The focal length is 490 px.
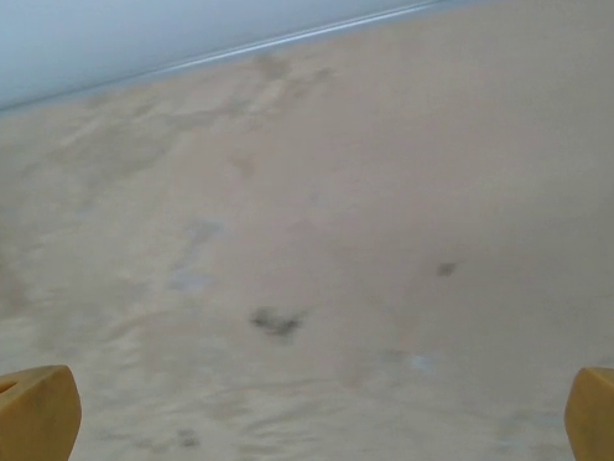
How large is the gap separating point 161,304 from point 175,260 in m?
0.03

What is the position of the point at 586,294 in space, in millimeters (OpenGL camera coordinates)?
(137, -31, -232)

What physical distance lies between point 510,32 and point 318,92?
15.4 centimetres

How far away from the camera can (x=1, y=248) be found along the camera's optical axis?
376mm

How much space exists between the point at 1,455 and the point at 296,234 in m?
0.23

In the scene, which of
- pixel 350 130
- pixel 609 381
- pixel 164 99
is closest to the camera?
pixel 609 381

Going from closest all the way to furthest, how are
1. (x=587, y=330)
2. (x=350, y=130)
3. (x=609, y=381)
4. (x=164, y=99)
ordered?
(x=609, y=381)
(x=587, y=330)
(x=350, y=130)
(x=164, y=99)

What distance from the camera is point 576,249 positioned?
0.25m

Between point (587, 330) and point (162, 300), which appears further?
point (162, 300)

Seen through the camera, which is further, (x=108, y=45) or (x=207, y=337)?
(x=108, y=45)

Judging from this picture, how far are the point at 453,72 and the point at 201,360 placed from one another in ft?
0.86

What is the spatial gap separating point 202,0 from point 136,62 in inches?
4.35

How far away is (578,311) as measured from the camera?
22.8 cm

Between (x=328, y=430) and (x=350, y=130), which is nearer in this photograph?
(x=328, y=430)

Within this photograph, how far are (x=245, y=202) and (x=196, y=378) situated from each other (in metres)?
0.12

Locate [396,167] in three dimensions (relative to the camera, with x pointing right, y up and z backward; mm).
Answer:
(58, 41, -312)

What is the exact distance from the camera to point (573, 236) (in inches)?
9.89

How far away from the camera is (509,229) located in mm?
264

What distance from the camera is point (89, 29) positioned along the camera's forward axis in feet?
1.63

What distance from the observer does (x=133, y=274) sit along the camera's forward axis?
32.6 centimetres

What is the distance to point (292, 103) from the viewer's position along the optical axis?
0.38 m

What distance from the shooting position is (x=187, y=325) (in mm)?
292

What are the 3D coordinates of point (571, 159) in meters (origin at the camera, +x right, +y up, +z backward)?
(0.157, 0.042, -0.279)
